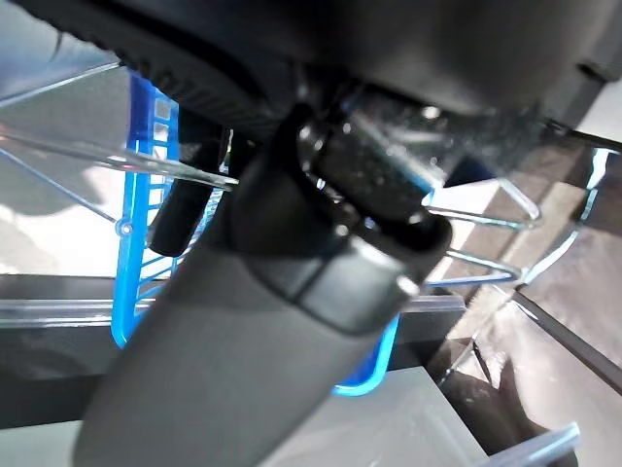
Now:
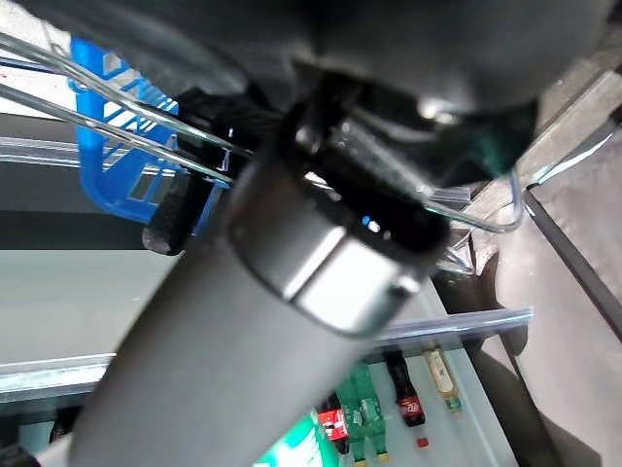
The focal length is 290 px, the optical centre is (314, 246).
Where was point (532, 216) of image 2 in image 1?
[530, 317]
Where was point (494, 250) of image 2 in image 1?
[504, 357]
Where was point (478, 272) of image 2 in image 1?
[495, 385]
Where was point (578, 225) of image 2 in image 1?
[581, 320]
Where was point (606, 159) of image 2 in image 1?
[581, 254]
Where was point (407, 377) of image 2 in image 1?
out of view
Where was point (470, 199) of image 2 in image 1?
[466, 306]
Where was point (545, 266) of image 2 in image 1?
[564, 368]
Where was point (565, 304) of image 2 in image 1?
[602, 410]
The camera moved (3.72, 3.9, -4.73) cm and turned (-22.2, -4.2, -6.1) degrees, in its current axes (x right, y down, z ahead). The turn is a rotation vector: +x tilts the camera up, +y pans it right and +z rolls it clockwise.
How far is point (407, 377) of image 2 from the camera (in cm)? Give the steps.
Match in image 1: out of view, so can't triangulate
Estimated depth ≈ 81.7 cm
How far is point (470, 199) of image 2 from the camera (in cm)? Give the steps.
Match in image 1: (466, 306)
Lens distortion: small
Corrected for the turn = (466, 306) rotated by (22.2, 4.2, 6.1) degrees = (490, 210)
Shift in x = 490 − 470 = 20 px
Pixels from centre = 490 − 314 = 176 px
Depth = (focal length × move right − pixels from centre × move ahead) ÷ shift = (290 × 3.72 − 176 × (-4.73)) ÷ 20 = (1078.8 − (-832.48)) ÷ 20 = 1911.28 ÷ 20 = 95.6 cm
